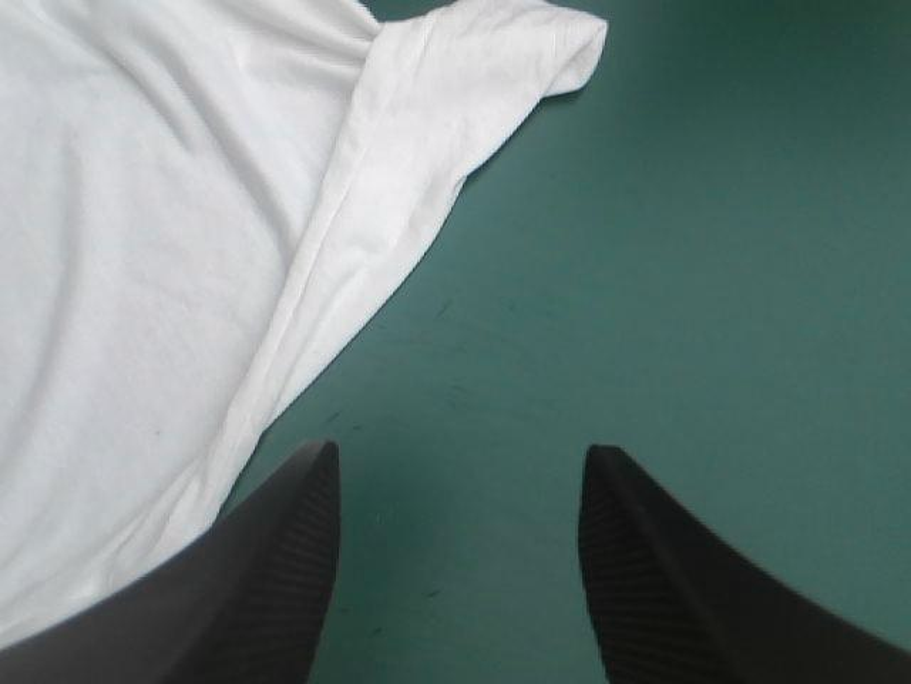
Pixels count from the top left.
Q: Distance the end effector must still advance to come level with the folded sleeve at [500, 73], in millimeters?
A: 345 millimeters.
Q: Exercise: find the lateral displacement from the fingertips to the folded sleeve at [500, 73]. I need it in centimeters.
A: Right by 2.5 centimeters.
